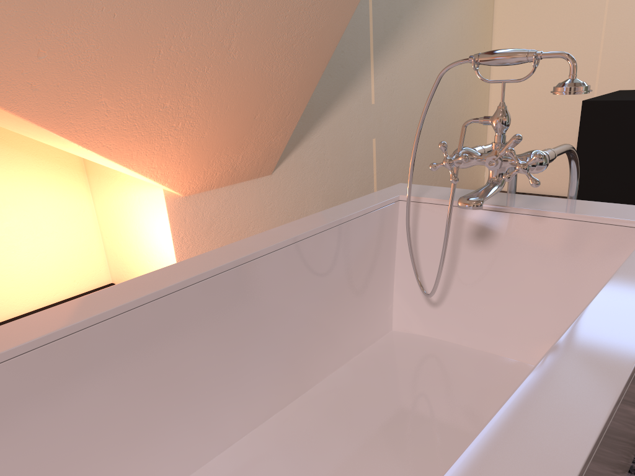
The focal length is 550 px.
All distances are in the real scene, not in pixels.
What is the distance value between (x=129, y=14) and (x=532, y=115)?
3405 mm

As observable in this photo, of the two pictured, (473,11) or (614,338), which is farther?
(473,11)

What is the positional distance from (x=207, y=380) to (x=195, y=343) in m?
0.09

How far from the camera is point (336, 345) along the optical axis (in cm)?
139

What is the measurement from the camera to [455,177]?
1175 millimetres

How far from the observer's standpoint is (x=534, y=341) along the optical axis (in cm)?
135

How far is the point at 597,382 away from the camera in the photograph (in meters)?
0.62

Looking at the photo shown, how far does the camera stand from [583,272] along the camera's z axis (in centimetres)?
126

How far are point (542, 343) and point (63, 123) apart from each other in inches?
53.6

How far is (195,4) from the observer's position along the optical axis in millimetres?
1481

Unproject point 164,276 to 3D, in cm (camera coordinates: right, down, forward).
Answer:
(-28, 3, 102)

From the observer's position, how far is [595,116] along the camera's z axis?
2.78m

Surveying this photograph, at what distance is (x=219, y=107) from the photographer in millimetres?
1881

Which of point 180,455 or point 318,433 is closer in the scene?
point 180,455

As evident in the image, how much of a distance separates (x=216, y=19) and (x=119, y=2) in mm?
319

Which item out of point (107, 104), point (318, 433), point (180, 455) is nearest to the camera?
point (180, 455)

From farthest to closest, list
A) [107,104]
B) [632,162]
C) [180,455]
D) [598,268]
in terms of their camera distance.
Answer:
[632,162], [107,104], [598,268], [180,455]

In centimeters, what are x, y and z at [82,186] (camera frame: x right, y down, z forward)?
(-103, -32, 240)

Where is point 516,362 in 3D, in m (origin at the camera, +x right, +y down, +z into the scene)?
(0.49, 0.25, 1.36)

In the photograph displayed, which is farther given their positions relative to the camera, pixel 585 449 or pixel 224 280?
pixel 224 280

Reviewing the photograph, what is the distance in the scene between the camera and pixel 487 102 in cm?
420

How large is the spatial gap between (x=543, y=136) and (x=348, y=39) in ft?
6.47

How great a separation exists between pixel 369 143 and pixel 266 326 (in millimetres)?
2097
